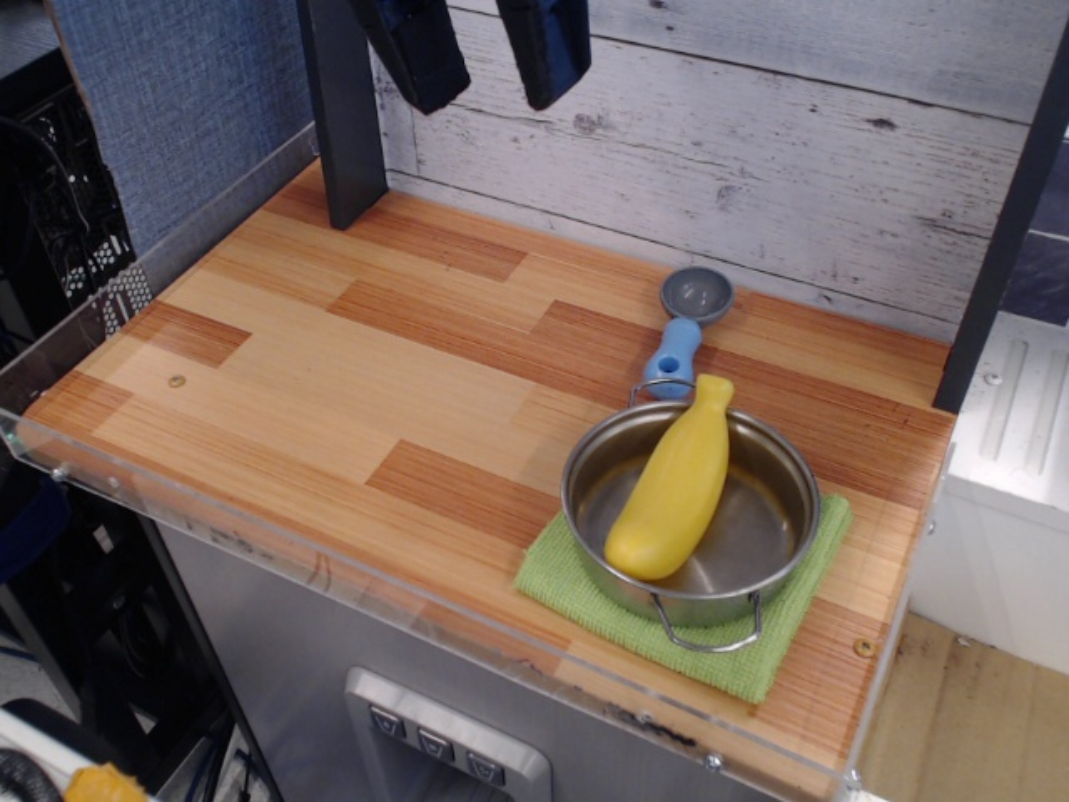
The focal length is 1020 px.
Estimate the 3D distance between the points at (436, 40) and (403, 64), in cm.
1.9
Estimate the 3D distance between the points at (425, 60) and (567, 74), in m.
0.058
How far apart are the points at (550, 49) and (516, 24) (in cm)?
1.3
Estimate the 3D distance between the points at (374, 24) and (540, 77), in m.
0.067
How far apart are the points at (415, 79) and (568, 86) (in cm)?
5.9
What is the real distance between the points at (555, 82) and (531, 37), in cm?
1.7
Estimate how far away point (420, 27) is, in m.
0.357
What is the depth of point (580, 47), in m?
0.332
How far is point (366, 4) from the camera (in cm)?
34.1
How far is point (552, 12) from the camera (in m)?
0.322
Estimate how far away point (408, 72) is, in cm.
35.4
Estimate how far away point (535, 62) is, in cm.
31.7
